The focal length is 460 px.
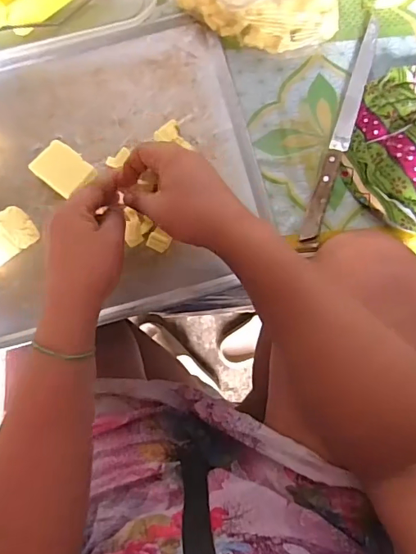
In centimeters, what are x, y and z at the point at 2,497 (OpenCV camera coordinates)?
(-14.6, 15.7, 33.7)

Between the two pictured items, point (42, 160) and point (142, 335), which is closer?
point (42, 160)

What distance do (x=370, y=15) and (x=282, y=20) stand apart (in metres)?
0.109

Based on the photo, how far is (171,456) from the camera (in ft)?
1.652

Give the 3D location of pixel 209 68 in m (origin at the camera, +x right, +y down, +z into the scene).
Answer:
(0.002, -0.240, 0.515)

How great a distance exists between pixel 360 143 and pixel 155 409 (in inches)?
14.62

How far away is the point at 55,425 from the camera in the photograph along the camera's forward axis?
0.363 meters

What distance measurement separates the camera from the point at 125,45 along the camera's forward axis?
0.524 meters

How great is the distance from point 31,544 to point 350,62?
0.543 meters

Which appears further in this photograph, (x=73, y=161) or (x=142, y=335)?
(x=142, y=335)

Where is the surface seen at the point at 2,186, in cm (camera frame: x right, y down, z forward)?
(-22.8, -10.1, 51.6)

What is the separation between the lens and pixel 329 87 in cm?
50.0

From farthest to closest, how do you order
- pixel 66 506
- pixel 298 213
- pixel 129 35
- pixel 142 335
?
pixel 142 335, pixel 129 35, pixel 298 213, pixel 66 506

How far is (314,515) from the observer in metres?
0.383

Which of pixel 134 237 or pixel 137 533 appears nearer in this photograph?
pixel 137 533

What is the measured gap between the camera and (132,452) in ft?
1.606

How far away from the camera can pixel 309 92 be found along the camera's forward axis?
50.2 cm

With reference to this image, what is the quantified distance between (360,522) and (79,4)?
613 millimetres

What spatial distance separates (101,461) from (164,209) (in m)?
0.271

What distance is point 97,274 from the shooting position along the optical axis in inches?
15.16

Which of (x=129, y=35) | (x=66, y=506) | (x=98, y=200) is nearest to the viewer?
(x=66, y=506)

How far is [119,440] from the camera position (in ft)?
1.626

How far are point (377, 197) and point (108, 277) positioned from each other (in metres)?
0.280
